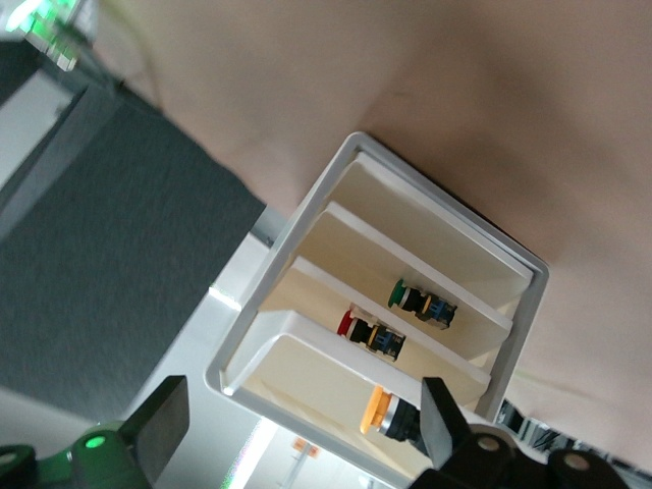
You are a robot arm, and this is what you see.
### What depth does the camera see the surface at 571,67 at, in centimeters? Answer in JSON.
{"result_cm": 24.3}

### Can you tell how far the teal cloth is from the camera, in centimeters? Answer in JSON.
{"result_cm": null}

